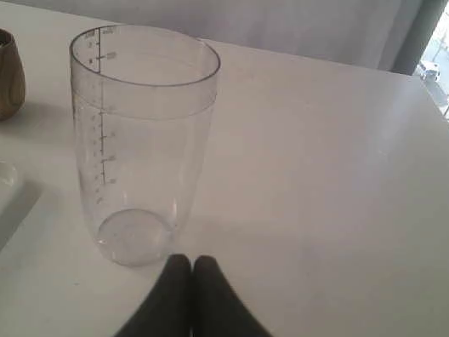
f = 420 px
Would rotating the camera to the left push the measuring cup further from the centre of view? No.
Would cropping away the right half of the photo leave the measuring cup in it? Yes.
